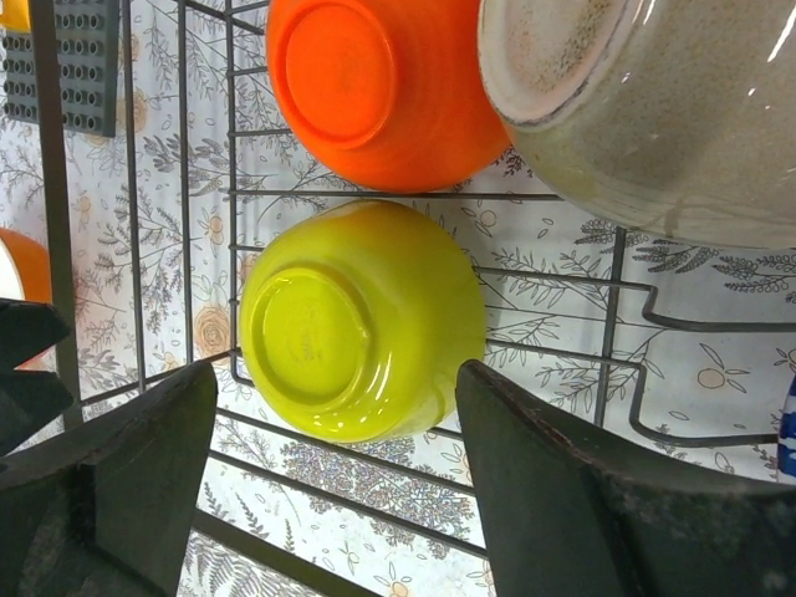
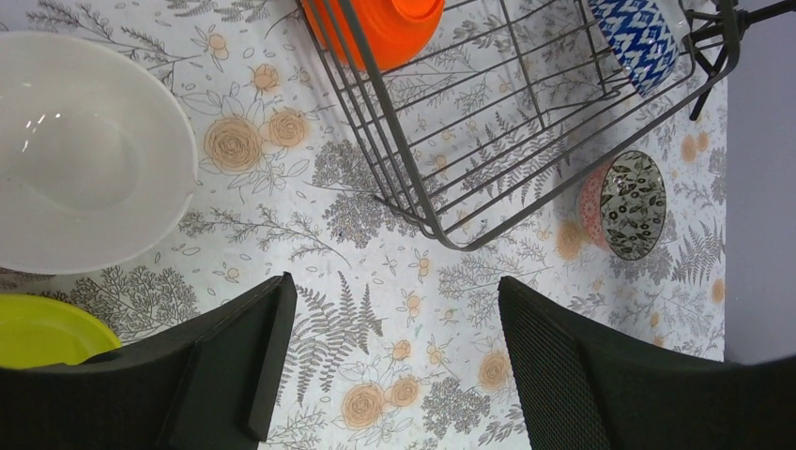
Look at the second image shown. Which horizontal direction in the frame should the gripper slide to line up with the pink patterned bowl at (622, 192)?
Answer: Right.
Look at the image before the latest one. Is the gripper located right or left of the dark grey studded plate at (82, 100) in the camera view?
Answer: Right.
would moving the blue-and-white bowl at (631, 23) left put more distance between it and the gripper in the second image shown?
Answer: No.
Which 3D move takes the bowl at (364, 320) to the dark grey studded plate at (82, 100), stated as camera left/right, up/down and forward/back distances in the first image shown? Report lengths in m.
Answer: 0.185 m to the left, 0.146 m up, 0.167 m forward.
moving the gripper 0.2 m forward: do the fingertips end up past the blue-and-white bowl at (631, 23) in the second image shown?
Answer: No.
